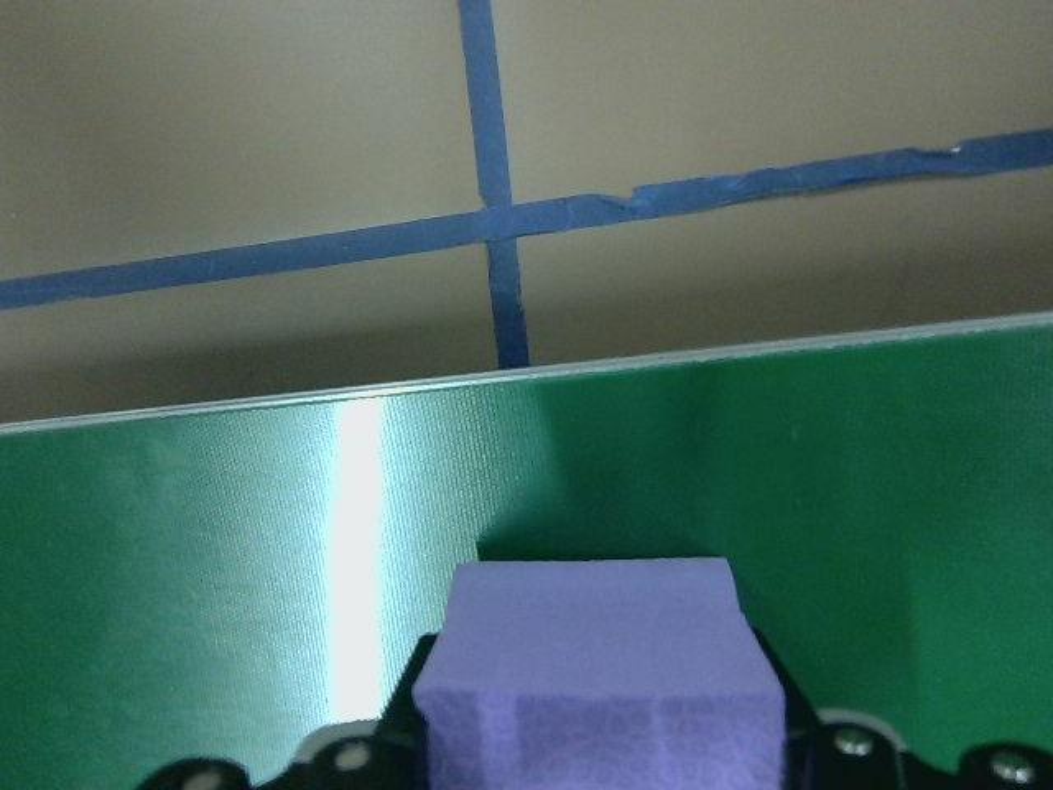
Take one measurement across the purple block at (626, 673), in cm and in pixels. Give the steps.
Physical span ≈ 6.1 cm
Edges: (422, 673), (775, 673)
Span in the image = 775 - 422 = 353 px
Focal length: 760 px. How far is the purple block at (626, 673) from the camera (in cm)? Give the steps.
Distance = focal length * physical span / span in the image = 760 * 6.1 / 353 = 13.1 cm
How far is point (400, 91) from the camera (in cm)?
23.6
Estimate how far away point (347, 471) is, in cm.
18.2
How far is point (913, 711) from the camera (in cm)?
16.6
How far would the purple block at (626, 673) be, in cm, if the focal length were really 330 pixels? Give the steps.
Distance = focal length * physical span / span in the image = 330 * 6.1 / 353 = 5.7 cm
